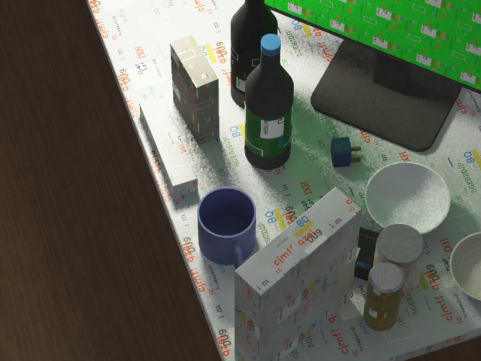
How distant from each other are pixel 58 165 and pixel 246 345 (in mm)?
1237

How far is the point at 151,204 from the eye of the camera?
3559 millimetres

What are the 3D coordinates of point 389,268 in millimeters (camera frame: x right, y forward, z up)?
(222, 2476, -131)

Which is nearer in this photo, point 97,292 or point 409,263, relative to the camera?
point 409,263

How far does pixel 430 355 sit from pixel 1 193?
973 mm

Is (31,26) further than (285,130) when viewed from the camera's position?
Yes

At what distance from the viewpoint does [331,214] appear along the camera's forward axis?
236.0 centimetres

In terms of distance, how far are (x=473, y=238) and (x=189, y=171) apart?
46.5 centimetres

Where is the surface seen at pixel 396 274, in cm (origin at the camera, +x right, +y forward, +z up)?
(23.1, 247.1, -13.9)

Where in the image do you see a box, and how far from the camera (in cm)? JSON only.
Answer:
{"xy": [296, 280], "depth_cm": 235.7}

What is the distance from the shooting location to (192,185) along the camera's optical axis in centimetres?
268.5

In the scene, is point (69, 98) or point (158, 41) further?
point (69, 98)

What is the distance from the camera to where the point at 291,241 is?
2.34 metres

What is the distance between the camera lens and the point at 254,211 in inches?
101.55

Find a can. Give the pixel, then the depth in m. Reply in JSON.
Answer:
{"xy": [402, 253], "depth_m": 2.518}

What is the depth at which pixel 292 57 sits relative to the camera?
9.323 ft

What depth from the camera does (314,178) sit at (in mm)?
2715

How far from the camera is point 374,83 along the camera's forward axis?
2802mm

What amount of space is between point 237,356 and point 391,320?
0.24 m
